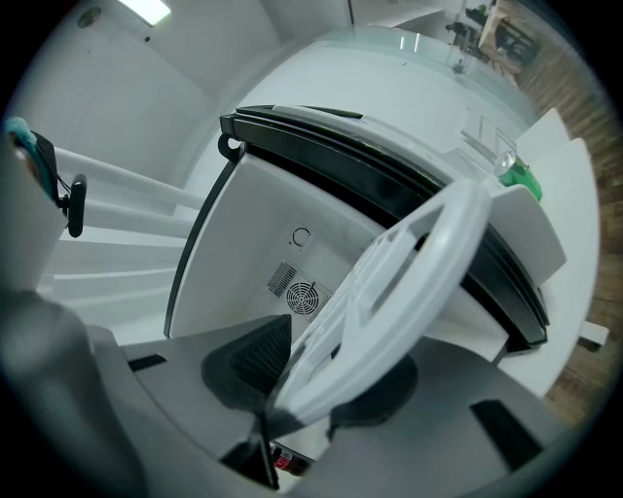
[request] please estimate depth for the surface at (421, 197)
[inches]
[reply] 3.2 in
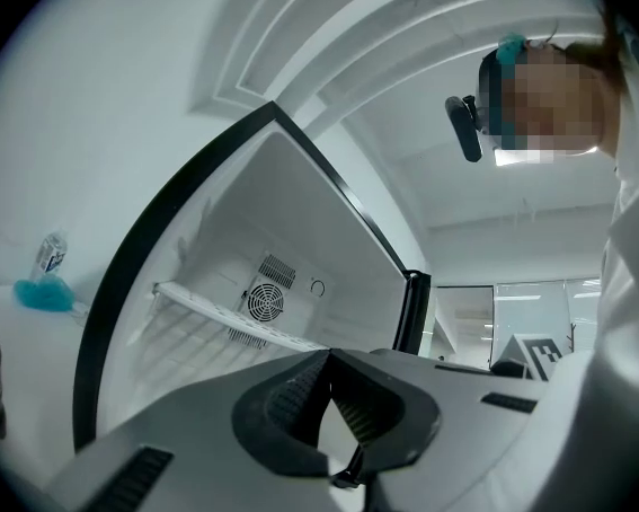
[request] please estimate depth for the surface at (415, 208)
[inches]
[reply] 88.7 in
